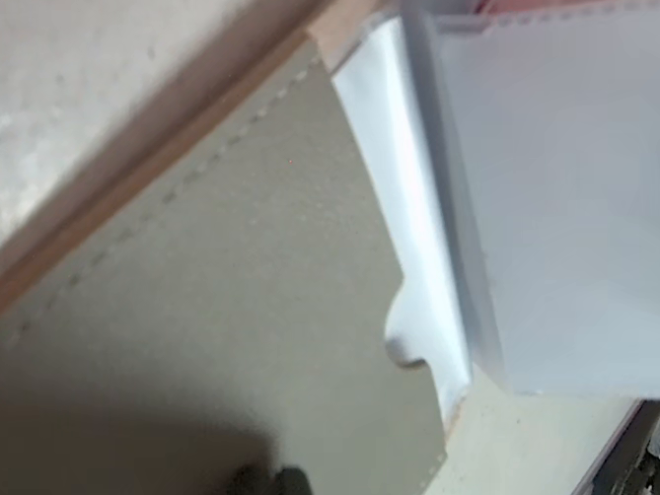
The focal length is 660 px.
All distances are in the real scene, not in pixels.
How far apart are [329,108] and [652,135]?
0.143 feet

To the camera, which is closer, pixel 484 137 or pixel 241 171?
pixel 241 171

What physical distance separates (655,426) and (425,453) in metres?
0.371

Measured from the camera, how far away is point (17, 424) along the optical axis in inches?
2.56

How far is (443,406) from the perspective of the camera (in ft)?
0.465

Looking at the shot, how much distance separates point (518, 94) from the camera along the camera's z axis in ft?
0.287

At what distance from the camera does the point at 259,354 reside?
8.8cm

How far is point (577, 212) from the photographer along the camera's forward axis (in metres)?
0.103

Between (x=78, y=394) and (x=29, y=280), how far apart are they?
0.045 feet

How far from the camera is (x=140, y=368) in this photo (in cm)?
7.4

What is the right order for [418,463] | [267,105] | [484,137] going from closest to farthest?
[267,105]
[484,137]
[418,463]

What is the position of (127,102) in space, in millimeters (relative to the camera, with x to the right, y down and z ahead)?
(-20, -14, 63)

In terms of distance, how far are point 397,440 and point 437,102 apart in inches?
2.49

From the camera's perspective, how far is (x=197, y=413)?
3.30 inches

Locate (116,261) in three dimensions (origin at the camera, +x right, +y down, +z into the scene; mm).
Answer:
(-21, 1, 65)

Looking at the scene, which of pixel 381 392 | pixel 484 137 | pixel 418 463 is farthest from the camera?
pixel 418 463

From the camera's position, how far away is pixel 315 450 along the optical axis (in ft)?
0.356

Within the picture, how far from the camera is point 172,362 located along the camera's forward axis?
0.077m

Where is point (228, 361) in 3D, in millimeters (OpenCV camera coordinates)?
(-13, 13, 84)

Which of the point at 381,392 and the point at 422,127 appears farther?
the point at 381,392

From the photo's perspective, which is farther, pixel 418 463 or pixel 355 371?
pixel 418 463

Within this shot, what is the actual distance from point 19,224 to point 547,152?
0.228 feet
